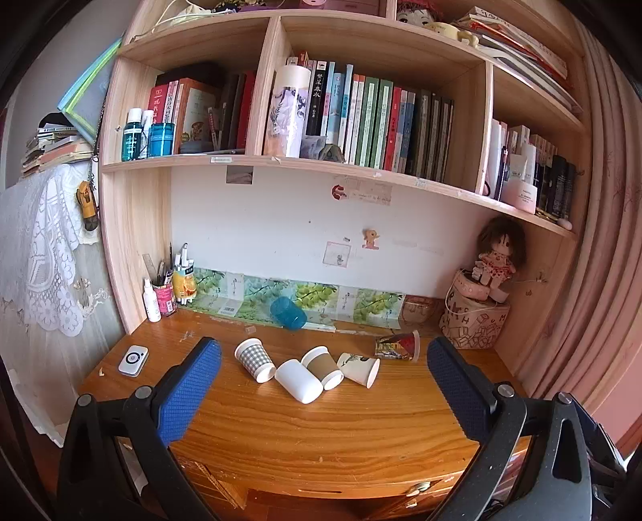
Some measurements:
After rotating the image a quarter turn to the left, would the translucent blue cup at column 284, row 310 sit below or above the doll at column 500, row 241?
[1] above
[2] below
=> [2]
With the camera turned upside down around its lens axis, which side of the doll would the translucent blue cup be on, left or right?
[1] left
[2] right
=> [2]
